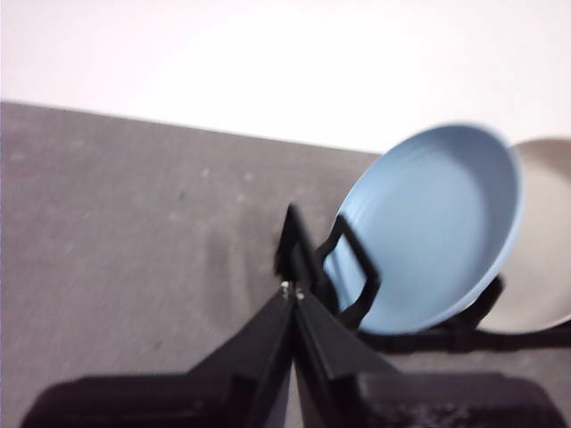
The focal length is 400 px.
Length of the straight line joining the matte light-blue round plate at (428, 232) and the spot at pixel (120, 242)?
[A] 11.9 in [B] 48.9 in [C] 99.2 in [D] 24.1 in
A
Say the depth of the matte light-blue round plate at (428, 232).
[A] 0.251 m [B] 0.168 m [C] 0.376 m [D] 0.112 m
C
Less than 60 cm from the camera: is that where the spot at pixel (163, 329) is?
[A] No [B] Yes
B
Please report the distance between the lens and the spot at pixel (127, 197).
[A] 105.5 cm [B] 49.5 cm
B
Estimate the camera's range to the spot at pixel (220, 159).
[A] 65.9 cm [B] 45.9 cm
A
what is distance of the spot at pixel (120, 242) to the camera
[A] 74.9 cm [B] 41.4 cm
B
